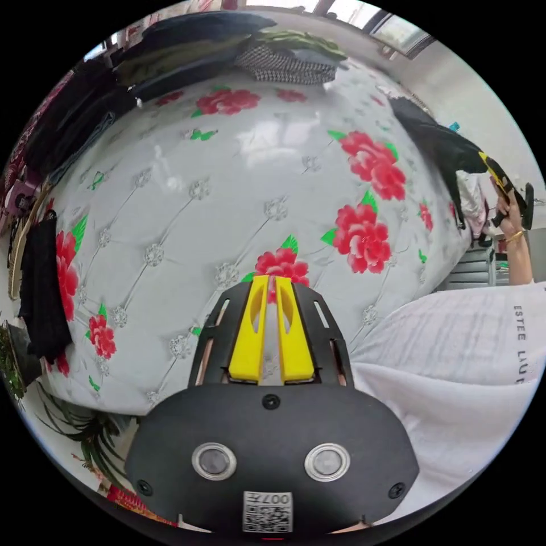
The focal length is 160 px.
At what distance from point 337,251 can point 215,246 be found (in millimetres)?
196

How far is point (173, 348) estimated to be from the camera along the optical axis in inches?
7.85

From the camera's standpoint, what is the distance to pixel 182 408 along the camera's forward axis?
40 mm

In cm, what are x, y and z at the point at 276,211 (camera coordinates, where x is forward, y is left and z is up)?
(23.9, -0.5, 10.4)

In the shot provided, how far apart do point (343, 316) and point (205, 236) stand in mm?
255

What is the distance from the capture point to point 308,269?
24.5 centimetres

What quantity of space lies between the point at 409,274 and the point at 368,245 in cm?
14.2

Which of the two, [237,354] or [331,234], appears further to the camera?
[331,234]

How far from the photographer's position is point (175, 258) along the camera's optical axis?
21.0 centimetres

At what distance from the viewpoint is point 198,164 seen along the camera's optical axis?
21.7 centimetres

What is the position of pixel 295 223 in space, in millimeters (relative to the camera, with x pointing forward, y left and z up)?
(244, -34, 86)

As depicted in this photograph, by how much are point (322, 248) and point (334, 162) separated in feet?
0.627

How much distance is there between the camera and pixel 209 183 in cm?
22.1

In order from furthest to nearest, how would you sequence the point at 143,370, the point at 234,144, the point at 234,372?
the point at 234,144 > the point at 143,370 > the point at 234,372

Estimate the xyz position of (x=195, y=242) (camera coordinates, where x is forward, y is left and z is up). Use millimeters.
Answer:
(217, 114, 52)

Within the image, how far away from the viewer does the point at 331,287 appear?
25.0 cm

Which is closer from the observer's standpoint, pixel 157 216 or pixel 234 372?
pixel 234 372

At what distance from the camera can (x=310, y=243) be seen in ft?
0.813

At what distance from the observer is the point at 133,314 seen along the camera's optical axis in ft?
0.632

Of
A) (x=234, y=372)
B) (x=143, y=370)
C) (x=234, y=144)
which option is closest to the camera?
(x=234, y=372)

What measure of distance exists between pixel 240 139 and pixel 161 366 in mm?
418

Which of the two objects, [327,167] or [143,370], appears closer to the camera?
[143,370]

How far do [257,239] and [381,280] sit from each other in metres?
0.245
